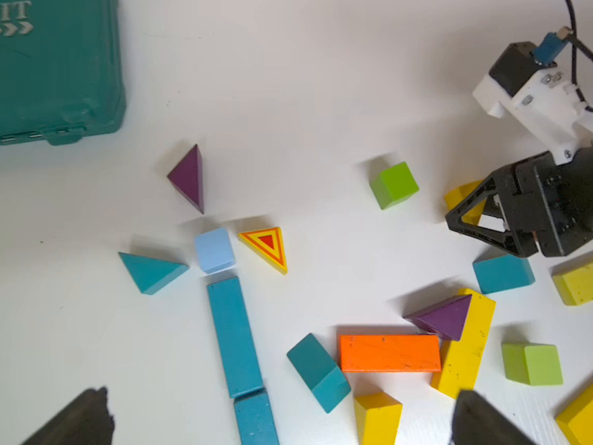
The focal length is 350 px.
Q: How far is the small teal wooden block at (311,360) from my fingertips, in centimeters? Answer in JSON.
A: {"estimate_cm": 21.8}
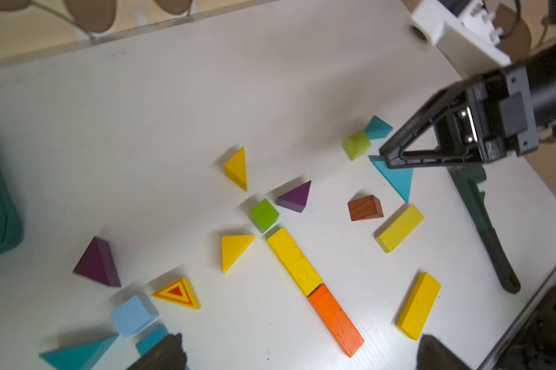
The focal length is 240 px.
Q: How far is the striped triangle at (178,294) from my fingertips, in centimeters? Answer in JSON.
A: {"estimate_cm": 22.8}
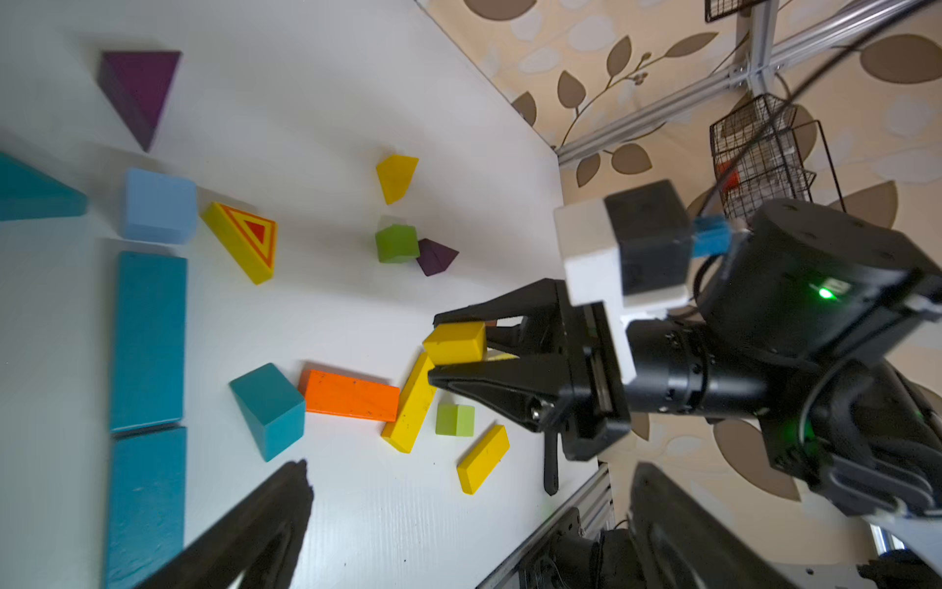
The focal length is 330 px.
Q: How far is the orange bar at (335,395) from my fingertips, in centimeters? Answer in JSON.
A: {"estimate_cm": 19.7}
